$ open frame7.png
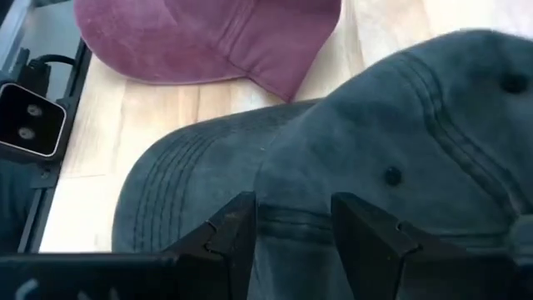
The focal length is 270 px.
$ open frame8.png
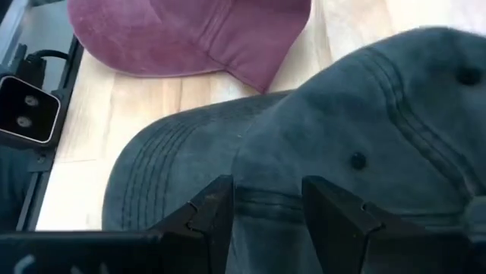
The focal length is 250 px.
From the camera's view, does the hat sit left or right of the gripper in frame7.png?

left

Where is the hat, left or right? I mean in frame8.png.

left

